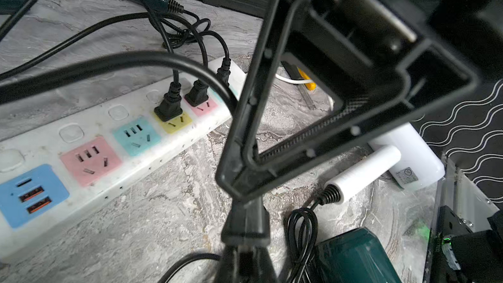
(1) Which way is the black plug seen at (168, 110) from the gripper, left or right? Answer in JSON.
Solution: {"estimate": "left"}
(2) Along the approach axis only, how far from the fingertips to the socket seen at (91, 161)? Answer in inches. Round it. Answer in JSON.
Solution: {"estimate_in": 4}
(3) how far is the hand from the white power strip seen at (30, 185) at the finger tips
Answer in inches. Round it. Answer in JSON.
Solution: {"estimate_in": 7}
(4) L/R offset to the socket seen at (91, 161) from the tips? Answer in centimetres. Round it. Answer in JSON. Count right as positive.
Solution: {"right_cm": -13}
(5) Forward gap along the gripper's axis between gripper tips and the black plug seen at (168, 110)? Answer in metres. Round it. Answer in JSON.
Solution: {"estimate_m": 0.15}
